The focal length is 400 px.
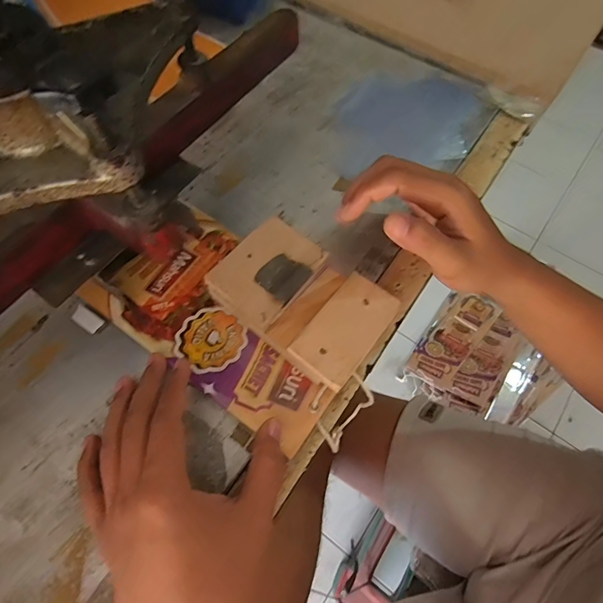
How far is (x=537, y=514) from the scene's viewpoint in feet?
1.350

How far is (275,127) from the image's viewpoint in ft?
1.367

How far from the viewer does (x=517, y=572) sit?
0.406 metres

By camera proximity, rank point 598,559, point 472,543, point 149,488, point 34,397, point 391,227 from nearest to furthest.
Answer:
point 149,488 → point 391,227 → point 34,397 → point 598,559 → point 472,543

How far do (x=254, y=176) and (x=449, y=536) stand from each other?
45.1 cm

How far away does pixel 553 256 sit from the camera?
140.8cm

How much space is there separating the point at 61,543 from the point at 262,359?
0.572ft

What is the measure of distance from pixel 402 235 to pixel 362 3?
583 millimetres

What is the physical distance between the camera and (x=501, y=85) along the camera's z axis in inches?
17.30

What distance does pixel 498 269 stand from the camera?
0.980 feet

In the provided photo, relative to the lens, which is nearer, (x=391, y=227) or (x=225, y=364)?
(x=391, y=227)

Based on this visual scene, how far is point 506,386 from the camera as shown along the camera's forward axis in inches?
45.82

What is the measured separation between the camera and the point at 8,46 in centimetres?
18.7

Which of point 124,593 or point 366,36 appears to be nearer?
point 124,593

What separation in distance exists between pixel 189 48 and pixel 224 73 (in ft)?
0.125

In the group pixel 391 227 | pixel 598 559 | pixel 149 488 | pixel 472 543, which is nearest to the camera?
pixel 149 488

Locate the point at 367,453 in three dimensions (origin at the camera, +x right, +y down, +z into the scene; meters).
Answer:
(0.088, 0.201, 0.524)

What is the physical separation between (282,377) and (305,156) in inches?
8.91

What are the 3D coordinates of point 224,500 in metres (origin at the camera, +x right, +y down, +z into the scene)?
(-0.046, 0.119, 0.237)

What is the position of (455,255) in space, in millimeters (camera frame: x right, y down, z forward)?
(107, -32, 277)

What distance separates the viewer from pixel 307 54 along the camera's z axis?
1.516ft

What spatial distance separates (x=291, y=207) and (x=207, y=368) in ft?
0.547

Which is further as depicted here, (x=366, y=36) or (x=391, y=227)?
(x=366, y=36)
